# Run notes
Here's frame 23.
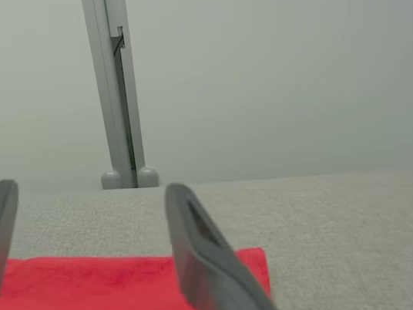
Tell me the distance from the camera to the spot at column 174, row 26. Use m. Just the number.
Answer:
0.610
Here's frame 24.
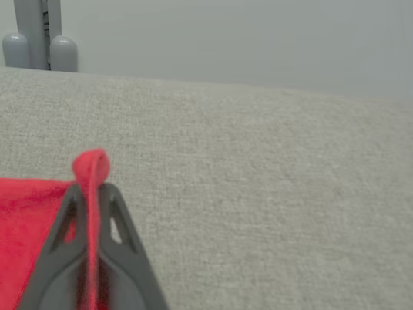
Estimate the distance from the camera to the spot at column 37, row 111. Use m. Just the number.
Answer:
0.206
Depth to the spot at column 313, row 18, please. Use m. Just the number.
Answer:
0.528
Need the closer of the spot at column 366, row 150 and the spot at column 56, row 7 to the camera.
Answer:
spot at column 366, row 150
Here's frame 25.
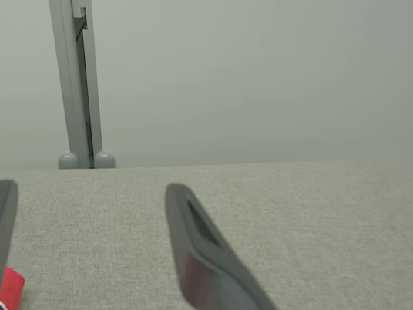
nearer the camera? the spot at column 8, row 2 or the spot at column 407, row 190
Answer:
spot at column 407, row 190
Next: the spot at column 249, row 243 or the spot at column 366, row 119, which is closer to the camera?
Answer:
spot at column 249, row 243
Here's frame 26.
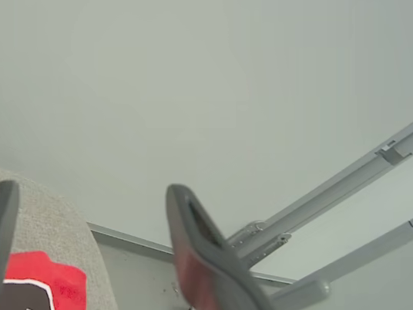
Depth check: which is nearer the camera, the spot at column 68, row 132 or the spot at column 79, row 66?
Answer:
spot at column 79, row 66
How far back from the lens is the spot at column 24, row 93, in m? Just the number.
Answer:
0.487
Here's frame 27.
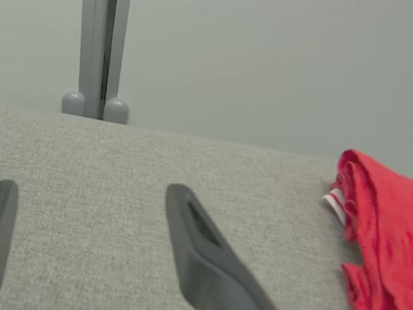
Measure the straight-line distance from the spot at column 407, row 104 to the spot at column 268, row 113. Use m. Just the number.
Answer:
0.180
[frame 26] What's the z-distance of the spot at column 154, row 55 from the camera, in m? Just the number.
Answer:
0.525
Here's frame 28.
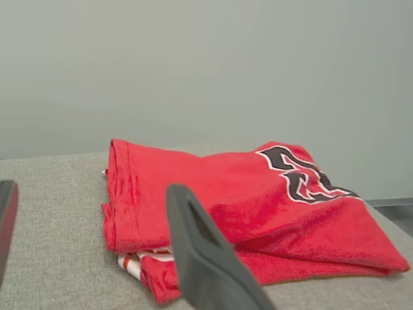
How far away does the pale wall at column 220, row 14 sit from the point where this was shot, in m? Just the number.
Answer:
0.675
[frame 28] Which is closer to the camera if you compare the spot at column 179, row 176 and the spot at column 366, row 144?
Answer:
spot at column 179, row 176
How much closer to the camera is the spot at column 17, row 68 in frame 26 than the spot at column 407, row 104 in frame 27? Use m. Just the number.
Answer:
0.152
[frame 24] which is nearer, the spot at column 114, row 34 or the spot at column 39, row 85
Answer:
spot at column 39, row 85
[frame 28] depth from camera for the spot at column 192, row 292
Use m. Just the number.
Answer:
0.085
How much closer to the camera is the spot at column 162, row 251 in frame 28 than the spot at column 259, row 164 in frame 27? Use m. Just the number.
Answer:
0.047
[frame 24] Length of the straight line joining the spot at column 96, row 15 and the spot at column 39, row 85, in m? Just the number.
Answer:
0.292
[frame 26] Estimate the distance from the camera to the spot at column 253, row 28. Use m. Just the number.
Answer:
0.551
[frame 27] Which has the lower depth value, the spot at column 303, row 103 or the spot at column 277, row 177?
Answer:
spot at column 277, row 177
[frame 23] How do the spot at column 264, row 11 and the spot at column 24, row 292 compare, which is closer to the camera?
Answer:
spot at column 24, row 292
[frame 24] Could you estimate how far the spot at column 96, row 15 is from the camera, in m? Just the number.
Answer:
0.489
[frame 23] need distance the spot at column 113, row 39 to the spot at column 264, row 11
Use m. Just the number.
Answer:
0.235
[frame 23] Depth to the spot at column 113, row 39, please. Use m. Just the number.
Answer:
0.620
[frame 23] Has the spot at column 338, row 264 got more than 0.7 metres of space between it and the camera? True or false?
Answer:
false
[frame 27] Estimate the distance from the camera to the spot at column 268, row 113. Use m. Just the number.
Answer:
0.610
